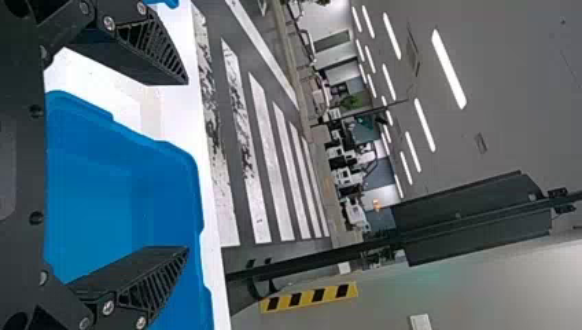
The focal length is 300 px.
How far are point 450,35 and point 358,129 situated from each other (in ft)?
16.44

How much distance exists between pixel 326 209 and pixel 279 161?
329.9 centimetres

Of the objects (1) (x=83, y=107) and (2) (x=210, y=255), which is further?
(2) (x=210, y=255)

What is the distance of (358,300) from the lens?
2.22 metres

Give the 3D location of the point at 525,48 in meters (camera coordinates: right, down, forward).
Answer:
(2.077, -1.040, 2.676)

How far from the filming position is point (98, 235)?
35.9 cm

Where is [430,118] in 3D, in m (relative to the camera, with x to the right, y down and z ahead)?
(2.695, -0.895, 5.947)

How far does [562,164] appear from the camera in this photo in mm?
2610

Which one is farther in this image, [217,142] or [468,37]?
[468,37]

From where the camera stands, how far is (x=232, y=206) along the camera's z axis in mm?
2453

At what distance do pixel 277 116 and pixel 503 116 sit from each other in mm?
3084

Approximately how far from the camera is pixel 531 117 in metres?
2.84

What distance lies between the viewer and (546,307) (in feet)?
6.23

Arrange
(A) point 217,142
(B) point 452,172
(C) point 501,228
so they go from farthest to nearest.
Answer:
(B) point 452,172 → (A) point 217,142 → (C) point 501,228

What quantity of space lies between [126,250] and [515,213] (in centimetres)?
164.2

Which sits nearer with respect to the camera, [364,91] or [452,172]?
[452,172]

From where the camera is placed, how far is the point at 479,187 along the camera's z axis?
1.58 meters

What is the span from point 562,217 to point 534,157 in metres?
0.62

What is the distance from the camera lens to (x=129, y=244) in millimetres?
402

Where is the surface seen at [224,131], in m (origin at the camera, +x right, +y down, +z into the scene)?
(-0.646, -0.293, 2.705)

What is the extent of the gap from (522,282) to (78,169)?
8.225 ft

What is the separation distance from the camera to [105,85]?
439 millimetres

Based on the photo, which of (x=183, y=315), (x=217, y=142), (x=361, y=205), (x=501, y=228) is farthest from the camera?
(x=361, y=205)
